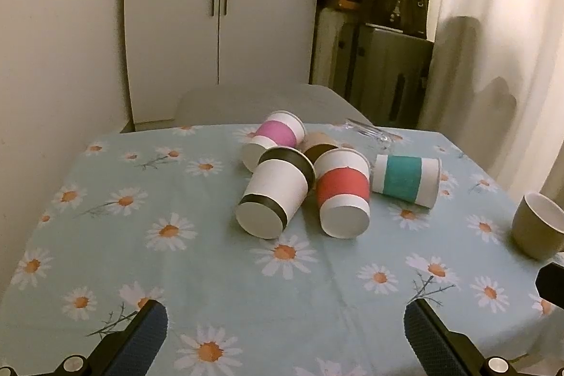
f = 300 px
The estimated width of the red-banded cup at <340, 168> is 6.0 centimeters.
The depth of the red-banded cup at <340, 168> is 33.5 centimeters.
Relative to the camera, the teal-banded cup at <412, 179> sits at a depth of 36.5 centimeters.
